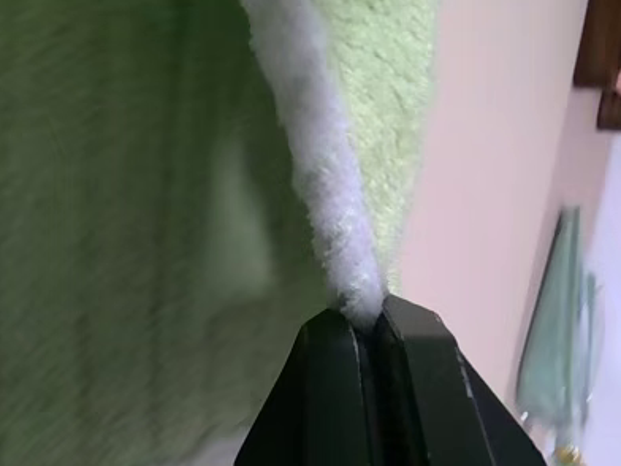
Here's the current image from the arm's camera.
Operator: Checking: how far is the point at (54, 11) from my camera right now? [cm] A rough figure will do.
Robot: 7
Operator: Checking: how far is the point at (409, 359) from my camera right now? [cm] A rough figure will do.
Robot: 7
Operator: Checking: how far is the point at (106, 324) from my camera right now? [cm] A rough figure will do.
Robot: 8
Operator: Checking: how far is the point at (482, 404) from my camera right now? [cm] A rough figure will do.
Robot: 7
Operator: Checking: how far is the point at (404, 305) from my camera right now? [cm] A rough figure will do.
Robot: 8
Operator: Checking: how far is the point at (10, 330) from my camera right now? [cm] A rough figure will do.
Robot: 7
